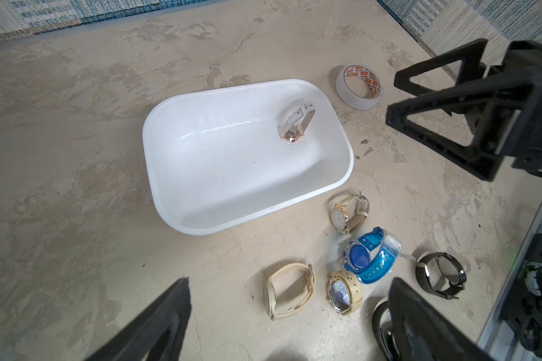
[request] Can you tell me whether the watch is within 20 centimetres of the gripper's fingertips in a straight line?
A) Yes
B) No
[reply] B
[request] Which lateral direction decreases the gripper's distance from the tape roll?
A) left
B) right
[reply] B
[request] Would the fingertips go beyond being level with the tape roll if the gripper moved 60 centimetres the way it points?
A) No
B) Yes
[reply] B
